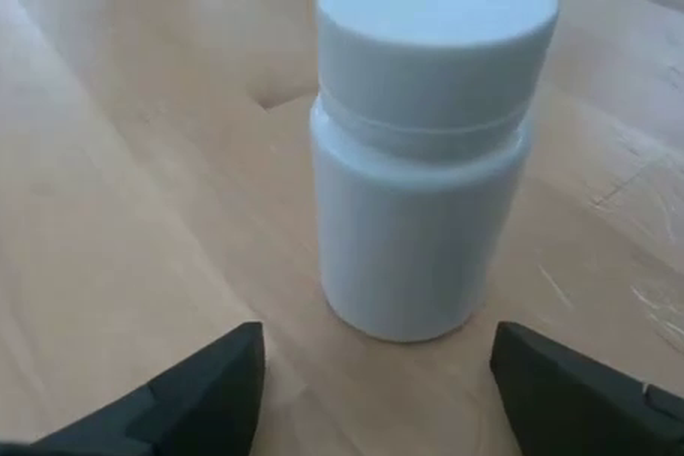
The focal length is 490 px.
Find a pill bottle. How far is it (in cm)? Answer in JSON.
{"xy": [425, 167], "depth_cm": 8.1}
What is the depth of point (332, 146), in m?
0.086
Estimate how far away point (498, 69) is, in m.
0.069
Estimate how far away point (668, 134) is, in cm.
17.7
